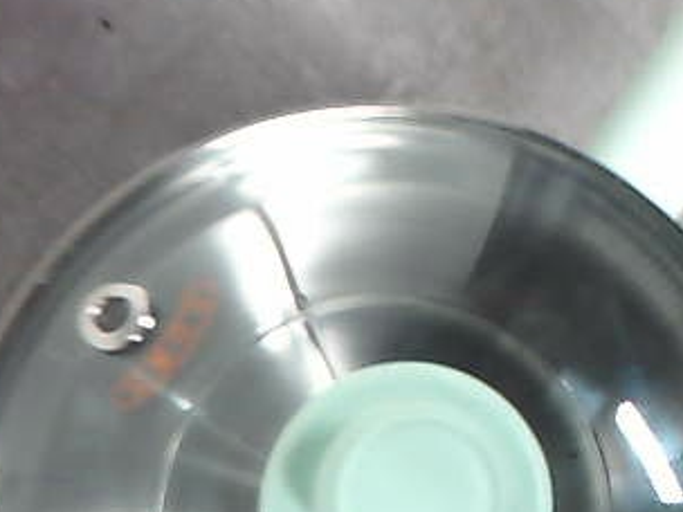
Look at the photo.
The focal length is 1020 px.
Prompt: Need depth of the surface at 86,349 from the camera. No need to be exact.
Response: Approximately 20 centimeters.

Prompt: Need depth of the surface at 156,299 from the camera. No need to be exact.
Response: Approximately 20 centimeters.

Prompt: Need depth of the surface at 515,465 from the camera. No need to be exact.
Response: Approximately 16 centimeters.

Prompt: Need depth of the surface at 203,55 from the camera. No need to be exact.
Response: Approximately 37 centimeters.

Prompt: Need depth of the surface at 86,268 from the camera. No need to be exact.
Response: Approximately 20 centimeters.

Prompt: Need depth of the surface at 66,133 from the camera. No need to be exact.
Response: Approximately 36 centimeters.

